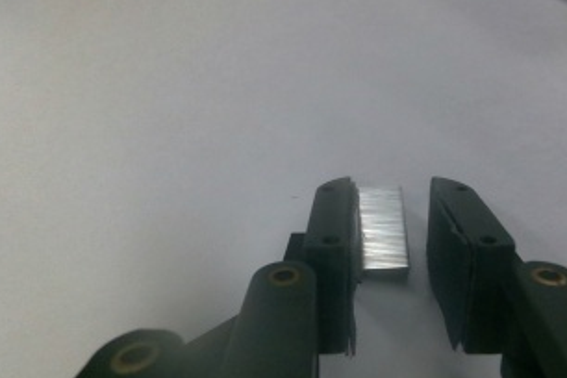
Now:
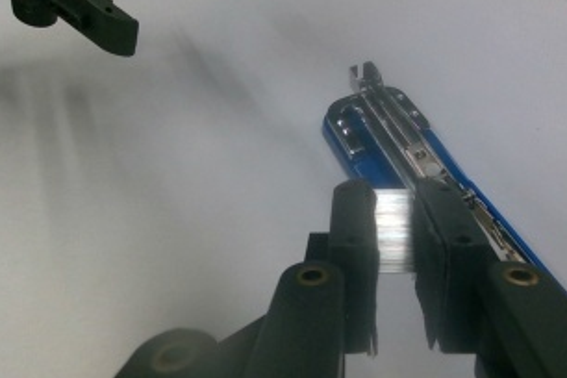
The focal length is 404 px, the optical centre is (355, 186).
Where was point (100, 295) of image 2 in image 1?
[76, 21]
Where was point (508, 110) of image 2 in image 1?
out of view
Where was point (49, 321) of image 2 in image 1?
[21, 53]
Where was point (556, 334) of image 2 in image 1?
on the gripper
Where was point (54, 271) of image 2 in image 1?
[1, 17]
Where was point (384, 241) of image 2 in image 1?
moved
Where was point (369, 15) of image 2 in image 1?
out of view
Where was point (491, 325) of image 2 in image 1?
on the gripper
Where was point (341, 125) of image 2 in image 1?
out of view
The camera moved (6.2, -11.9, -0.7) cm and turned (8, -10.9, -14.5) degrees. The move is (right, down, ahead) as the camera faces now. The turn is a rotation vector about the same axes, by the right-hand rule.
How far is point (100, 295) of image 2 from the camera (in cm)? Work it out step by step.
In image 1: (76, 21)
Lens distortion: small
With the camera's turn undone = (76, 21) rotated by (-8, 10.9, 14.5) degrees = (222, 49)
Shift in y = 49 - 295 = -246 px
Pixels from centre = 49 - 186 = -137 px
Depth = (focal length * move down - pixels from centre * move ahead) / shift = (404 * (-11.9) - (-137) * (-0.7)) / (-246) = (-4807.6 - 95.9) / (-246) = -4903.5 / (-246) = 19.9 cm
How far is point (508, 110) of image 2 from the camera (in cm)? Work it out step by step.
In image 1: out of view, so can't triangulate
Depth ≈ 26.7 cm
